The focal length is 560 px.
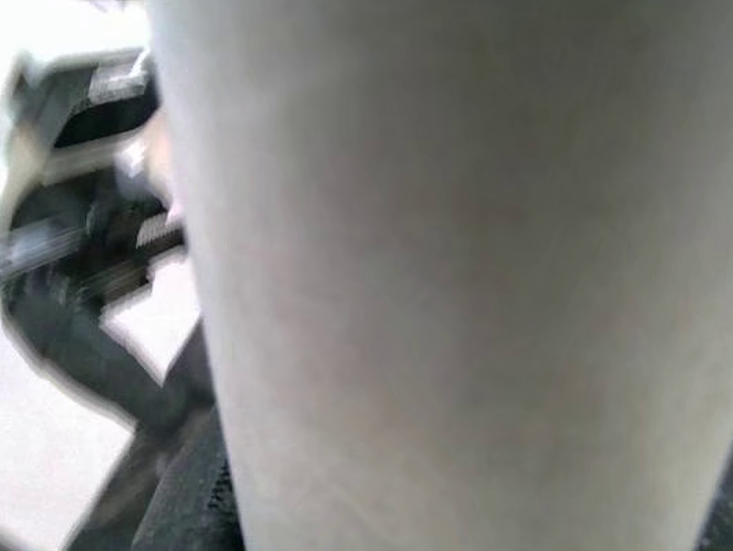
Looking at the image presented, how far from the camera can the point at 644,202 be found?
0.042 m

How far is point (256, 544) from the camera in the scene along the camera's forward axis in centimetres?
6.3

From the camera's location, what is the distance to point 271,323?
0.172ft

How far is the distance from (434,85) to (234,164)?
0.061 ft

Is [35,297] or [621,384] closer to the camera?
[621,384]

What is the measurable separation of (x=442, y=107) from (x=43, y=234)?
0.184 metres

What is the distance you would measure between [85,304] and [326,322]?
0.170m

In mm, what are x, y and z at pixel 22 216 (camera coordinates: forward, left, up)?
(182, 113, 19)

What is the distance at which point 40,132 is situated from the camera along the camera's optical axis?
0.547 ft

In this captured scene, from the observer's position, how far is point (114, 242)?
196 millimetres

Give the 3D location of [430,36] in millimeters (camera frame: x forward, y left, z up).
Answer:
(39, -4, 17)

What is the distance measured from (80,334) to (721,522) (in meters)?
0.185

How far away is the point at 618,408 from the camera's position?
4.9cm

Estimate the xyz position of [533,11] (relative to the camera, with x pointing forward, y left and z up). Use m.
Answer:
(0.038, -0.011, 0.018)

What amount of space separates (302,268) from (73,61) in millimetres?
138

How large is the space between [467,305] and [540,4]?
0.022 meters

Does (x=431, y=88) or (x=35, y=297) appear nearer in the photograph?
(x=431, y=88)

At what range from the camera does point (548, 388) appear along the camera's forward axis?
0.048 meters

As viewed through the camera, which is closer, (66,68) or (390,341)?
(390,341)

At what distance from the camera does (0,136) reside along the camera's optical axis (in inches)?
6.65

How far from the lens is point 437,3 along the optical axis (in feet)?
0.125
